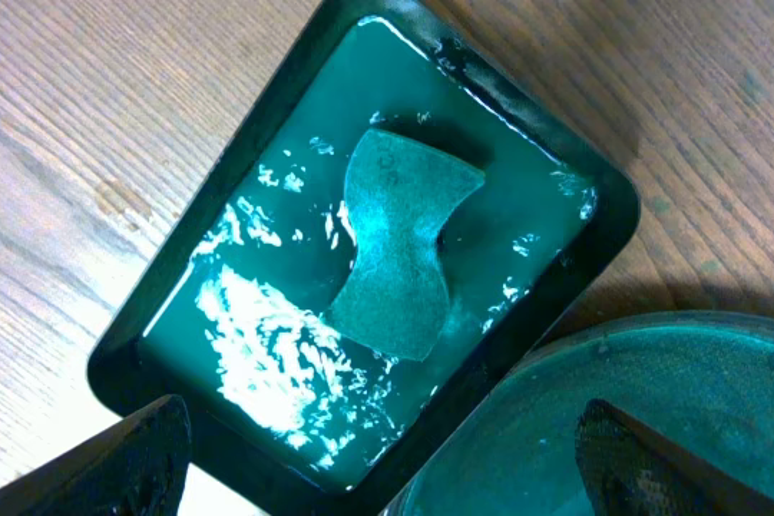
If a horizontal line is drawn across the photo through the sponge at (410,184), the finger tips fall below it.
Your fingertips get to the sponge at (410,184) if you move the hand 1 inch right, 0 inches up and 6 inches forward.
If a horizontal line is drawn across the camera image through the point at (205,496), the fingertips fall above it.
